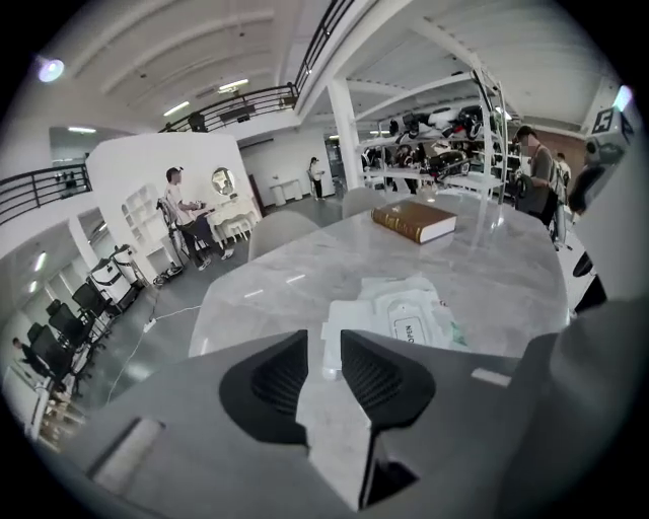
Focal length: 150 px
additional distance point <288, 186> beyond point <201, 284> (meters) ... 3.34
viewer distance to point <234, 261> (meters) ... 2.41
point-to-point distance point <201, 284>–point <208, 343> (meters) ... 2.42
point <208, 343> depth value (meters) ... 0.24
